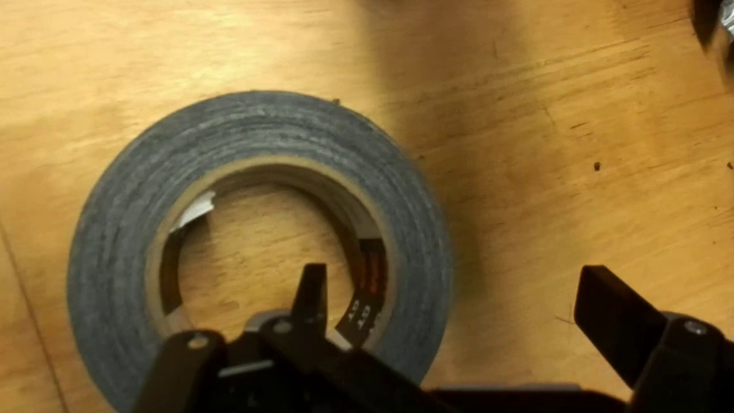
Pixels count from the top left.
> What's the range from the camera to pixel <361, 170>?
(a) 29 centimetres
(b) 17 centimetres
b
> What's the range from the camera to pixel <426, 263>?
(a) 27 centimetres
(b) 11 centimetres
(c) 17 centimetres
c
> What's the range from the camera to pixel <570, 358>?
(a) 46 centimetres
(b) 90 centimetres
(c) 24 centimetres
c
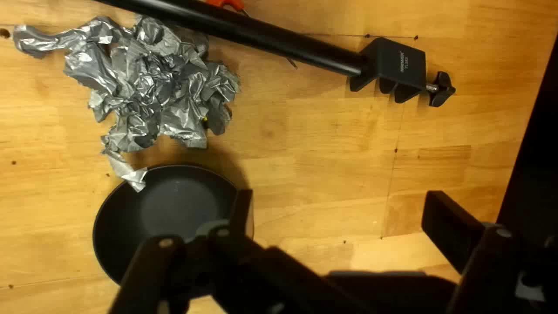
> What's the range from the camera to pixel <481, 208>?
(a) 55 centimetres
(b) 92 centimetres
a
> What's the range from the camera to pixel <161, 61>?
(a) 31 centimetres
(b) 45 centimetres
a
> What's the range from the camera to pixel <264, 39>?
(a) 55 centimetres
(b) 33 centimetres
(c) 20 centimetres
b
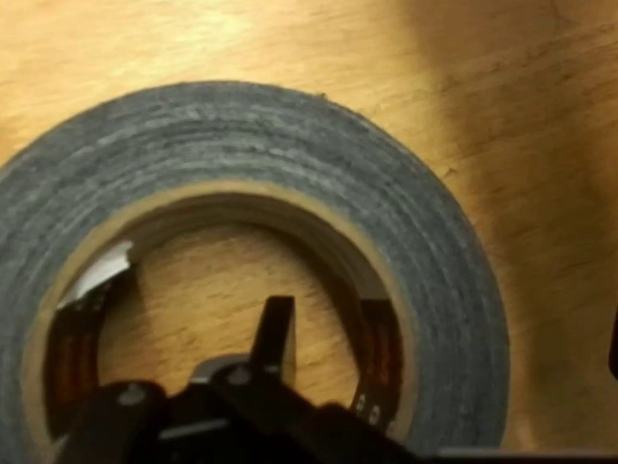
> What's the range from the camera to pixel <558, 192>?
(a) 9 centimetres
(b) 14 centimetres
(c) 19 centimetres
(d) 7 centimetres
c
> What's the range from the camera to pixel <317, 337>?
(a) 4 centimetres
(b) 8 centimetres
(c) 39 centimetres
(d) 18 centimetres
d
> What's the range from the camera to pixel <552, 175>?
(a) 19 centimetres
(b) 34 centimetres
a
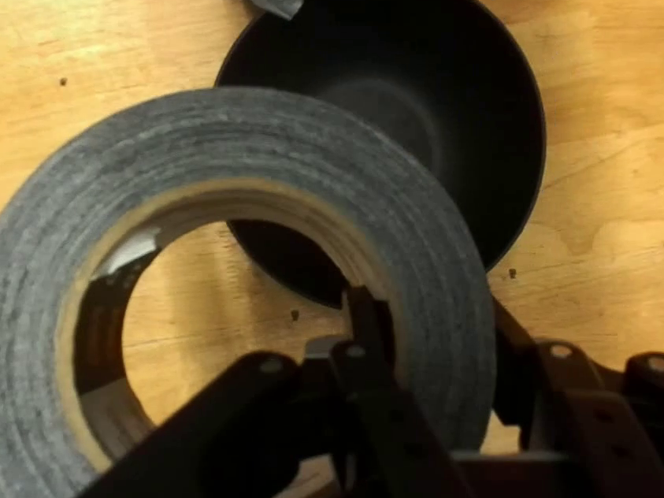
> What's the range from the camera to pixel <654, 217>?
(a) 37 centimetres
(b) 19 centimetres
a
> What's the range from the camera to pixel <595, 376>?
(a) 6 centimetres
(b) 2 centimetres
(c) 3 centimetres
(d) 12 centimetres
d
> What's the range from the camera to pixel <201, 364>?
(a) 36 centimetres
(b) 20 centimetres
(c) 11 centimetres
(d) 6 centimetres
a
